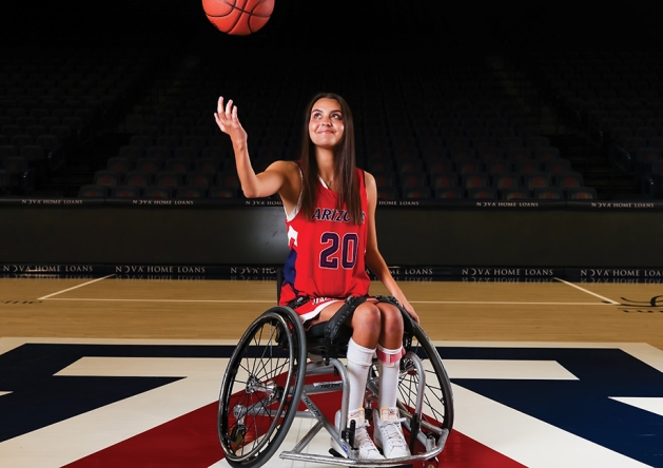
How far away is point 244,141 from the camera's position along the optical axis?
233 centimetres

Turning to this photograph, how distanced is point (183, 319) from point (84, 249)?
365 cm

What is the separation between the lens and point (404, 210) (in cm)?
862

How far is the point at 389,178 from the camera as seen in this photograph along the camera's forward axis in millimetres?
9578

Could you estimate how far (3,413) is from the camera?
3.00 meters

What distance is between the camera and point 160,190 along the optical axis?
909 cm

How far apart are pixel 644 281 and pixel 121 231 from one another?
601 cm

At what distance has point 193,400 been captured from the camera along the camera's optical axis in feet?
10.6

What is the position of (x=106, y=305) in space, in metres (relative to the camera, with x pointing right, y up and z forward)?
(-1.89, -0.60, 6.24)

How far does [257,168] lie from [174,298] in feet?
11.6

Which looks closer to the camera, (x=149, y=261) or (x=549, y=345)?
(x=549, y=345)

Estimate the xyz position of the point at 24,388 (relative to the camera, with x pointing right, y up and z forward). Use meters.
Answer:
(-1.42, -0.72, 3.43)

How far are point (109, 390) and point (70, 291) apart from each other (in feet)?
13.1

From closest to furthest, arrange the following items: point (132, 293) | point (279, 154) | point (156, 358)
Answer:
point (156, 358), point (132, 293), point (279, 154)

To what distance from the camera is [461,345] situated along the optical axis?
4582mm

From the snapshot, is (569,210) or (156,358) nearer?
(156,358)

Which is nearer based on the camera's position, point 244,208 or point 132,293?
point 132,293

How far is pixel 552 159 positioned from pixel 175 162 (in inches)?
204

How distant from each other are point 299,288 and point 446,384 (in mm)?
584

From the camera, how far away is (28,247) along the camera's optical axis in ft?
28.3

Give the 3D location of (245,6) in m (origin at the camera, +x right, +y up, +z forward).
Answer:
(-0.66, 1.74, 5.66)

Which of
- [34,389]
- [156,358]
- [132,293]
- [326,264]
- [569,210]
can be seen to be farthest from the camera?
[569,210]

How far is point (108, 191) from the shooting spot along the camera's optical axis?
9203 millimetres
